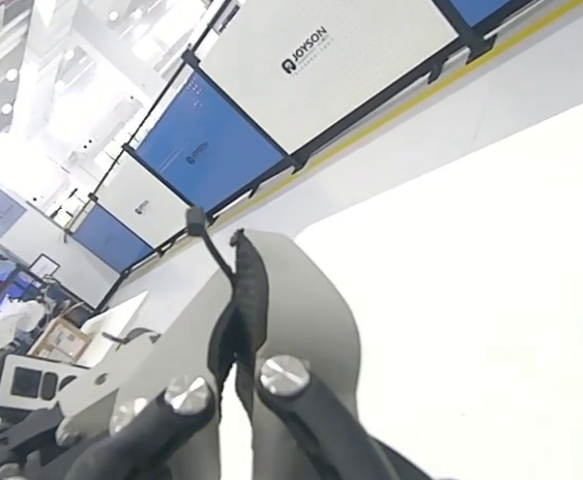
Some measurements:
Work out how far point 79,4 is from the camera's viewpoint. In camera coordinates, point 79,4 has a depth of 715cm.
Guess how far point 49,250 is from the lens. Measured from the camera, point 49,250 is 466cm away.
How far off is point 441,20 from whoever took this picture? The range from the camera to point 441,20 is 235cm.
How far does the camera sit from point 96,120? From the look of it, point 96,120 is 720cm from the camera.
